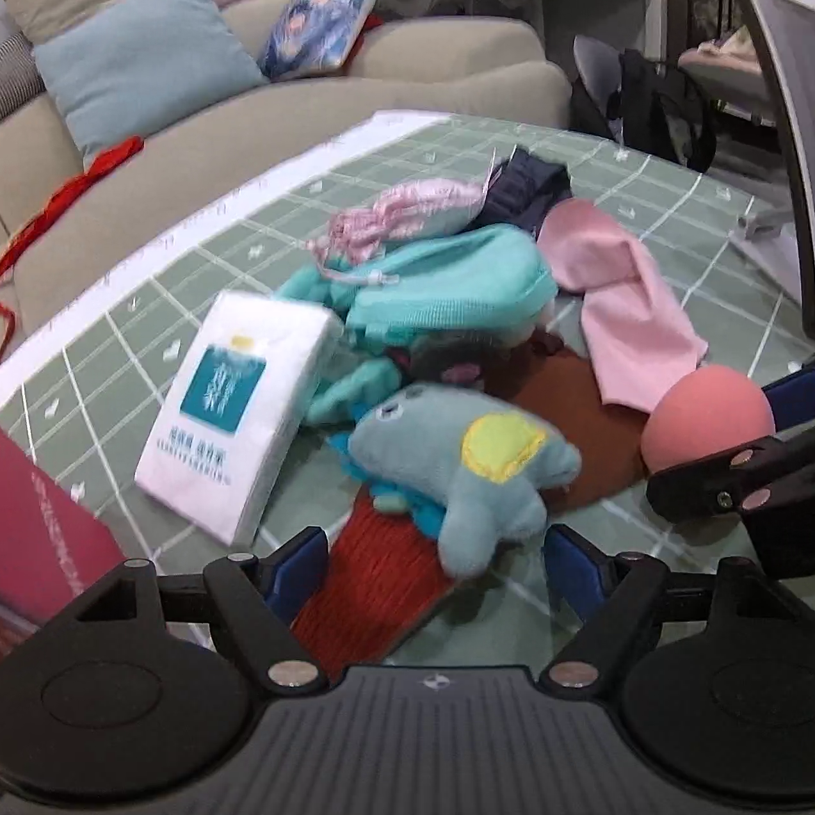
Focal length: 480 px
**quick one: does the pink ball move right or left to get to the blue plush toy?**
left

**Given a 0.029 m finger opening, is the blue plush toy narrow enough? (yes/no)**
No.

